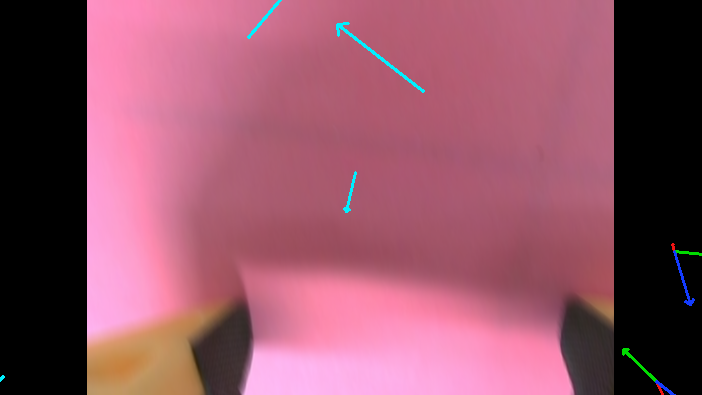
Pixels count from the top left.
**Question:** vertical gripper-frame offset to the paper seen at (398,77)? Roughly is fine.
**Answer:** 2 inches up

